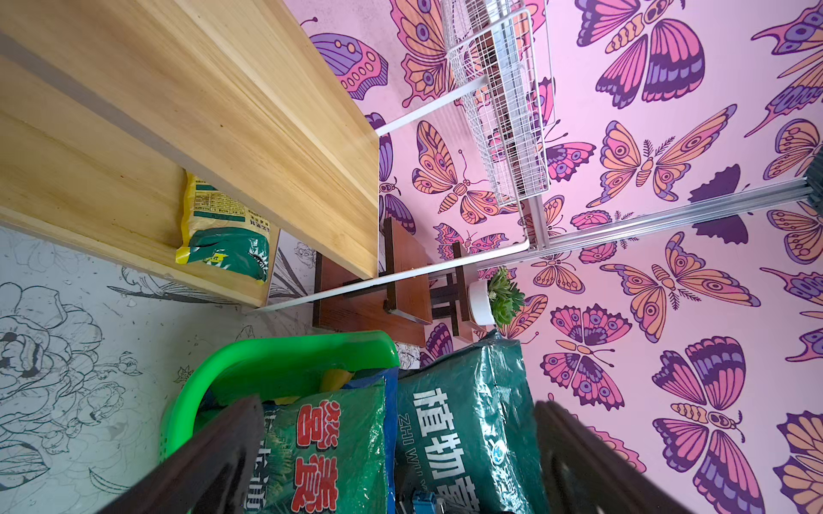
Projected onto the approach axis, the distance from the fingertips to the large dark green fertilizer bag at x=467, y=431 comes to 3.8in.
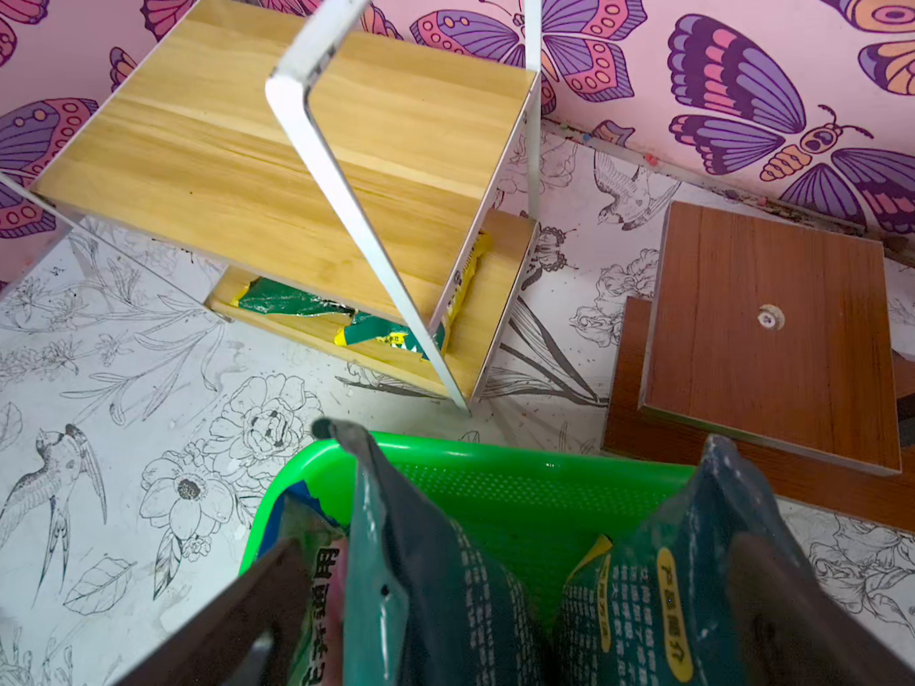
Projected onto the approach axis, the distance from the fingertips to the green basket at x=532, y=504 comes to 7.8in.
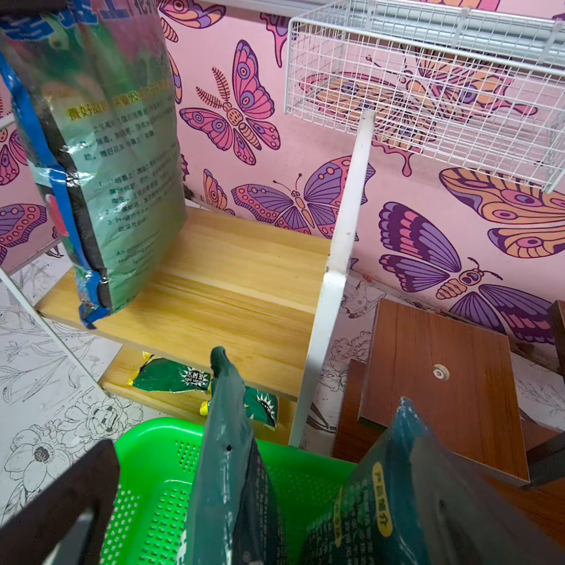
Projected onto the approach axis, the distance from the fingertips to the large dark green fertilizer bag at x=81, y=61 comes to 5.5in.
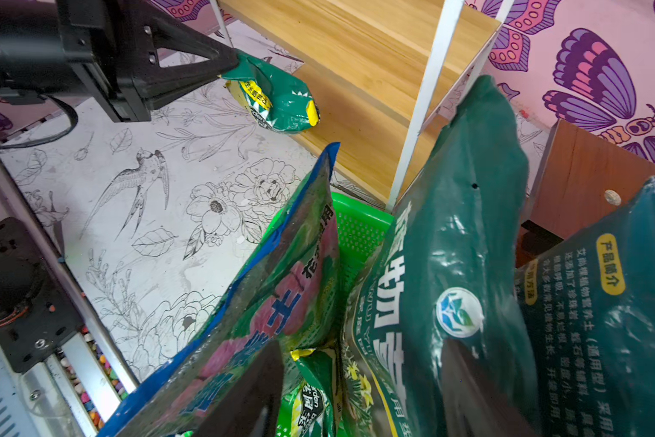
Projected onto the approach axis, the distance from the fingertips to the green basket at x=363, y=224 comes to 10.0in.
